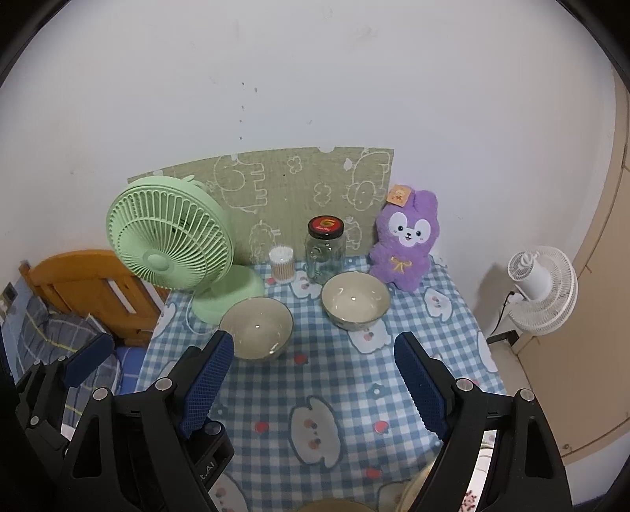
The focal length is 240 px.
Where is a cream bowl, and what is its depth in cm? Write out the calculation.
Position in the image: (355, 299)
Endpoints: (333, 277), (375, 321)
Apparent size = √((375 - 333)² + (321 - 277)²) = 61 px
Physical size ≈ 11.6 cm
Distance = focal length · physical size / apparent size = 240 · 11.6 / 61 = 45.6 cm
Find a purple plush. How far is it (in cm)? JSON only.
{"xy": [408, 230], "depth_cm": 45.8}
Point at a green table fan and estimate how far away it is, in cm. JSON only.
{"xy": [167, 230], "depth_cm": 26.1}
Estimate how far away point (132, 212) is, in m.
0.241
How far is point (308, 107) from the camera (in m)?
0.368
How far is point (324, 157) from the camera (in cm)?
43.7
